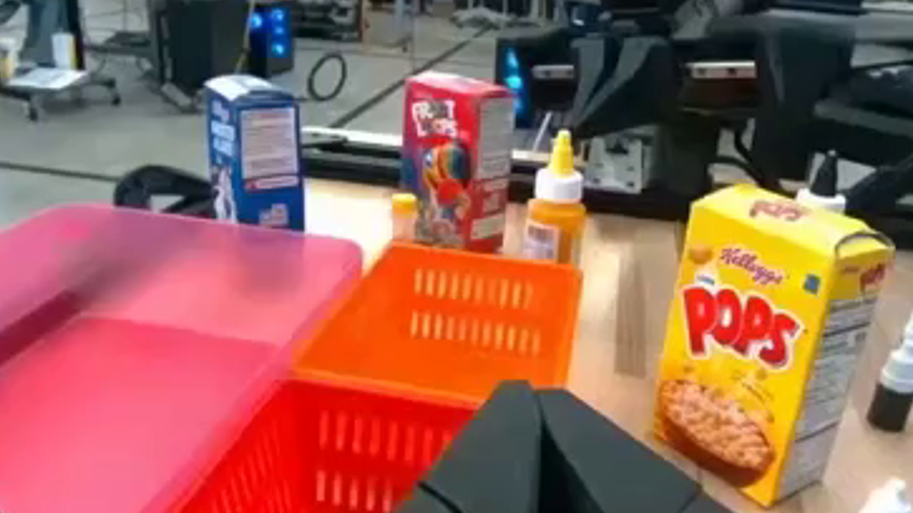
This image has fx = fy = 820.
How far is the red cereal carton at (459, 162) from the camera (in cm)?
58.5
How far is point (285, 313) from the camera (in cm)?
44.8
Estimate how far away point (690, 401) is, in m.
0.382
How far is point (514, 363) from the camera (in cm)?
45.8
